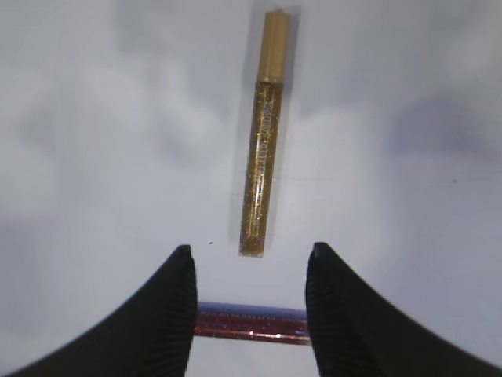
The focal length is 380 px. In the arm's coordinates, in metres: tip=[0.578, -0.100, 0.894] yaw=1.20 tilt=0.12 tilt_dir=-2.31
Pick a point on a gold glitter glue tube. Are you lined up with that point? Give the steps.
Gold glitter glue tube: pixel (267, 92)
Where the gripper would land: (263, 163)
Error right in the picture ~ 0.001 m
Error up in the picture ~ 0.036 m
Picture right, in the arm's axes = (cos(yaw), sin(yaw)) = (cos(1.20), sin(1.20)) = (0.362, 0.932)
Picture up, in the arm's axes = (-sin(yaw), cos(yaw)) = (-0.932, 0.362)
Move = error right * picture right + error up * picture up = 0.001 * (0.362, 0.932) + 0.036 * (-0.932, 0.362) = (-0.033, 0.014) m
New position = tip + move = (0.578, -0.100) + (-0.033, 0.014) = (0.545, -0.086) m
Distance to move = sqrt((-0.033)**2 + 0.014**2) = 0.036 m
Lined up (within 0.02 m)? 0.036 >= 0.02, so no
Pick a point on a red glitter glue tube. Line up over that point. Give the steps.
Red glitter glue tube: pixel (243, 322)
Where the gripper would land: (263, 163)
Error right in the picture ~ -0.010 m
Error up in the picture ~ -0.101 m
Picture right, in the arm's axes = (cos(yaw), sin(yaw)) = (cos(1.20), sin(1.20)) = (0.362, 0.932)
Picture up, in the arm's axes = (-sin(yaw), cos(yaw)) = (-0.932, 0.362)
Move = error right * picture right + error up * picture up = -0.010 * (0.362, 0.932) + (-0.101) * (-0.932, 0.362) = (0.091, -0.046) m
New position = tip + move = (0.578, -0.100) + (0.091, -0.046) = (0.669, -0.146) m
Distance to move = sqrt(0.091**2 + (-0.046)**2) = 0.102 m
Already lined up (within 0.02 m)? 0.102 >= 0.02, so no
